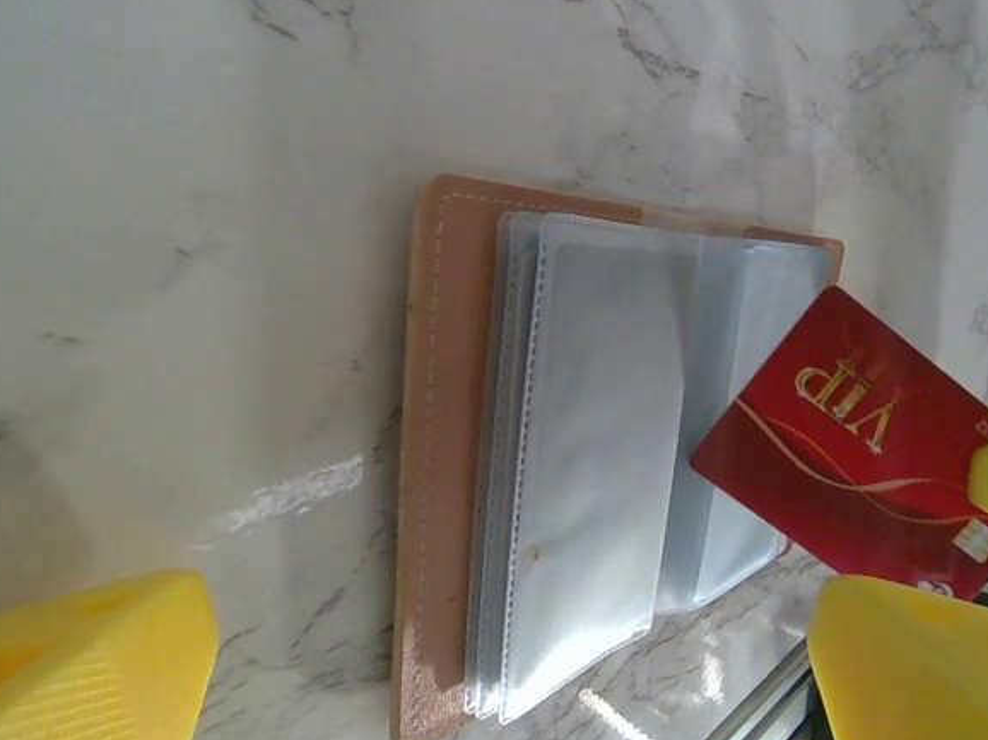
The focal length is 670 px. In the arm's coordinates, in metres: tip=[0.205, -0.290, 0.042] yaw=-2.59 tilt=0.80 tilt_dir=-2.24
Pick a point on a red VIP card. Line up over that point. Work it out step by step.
Red VIP card: pixel (846, 445)
Going straight down, the gripper lands at: (411, 549)
Error right in the picture ≈ 0.103 m
Error up in the picture ≈ 0.002 m
Picture right, in the arm's axes = (cos(yaw), sin(yaw)) = (cos(-2.59), sin(-2.59)) = (-0.852, -0.524)
Picture up, in the arm's axes = (-sin(yaw), cos(yaw)) = (0.524, -0.852)
Move = error right × picture right + error up × picture up = 0.103 × (-0.852, -0.524) + 0.002 × (0.524, -0.852) = (-0.087, -0.056) m
Goal = tip + move = (0.205, -0.290) + (-0.087, -0.056) = (0.118, -0.346) m
Length of the move = √((-0.087)² + (-0.056)²) = 0.103 m
Already lined up (within 0.02 m)? 0.103 ≥ 0.02, so no
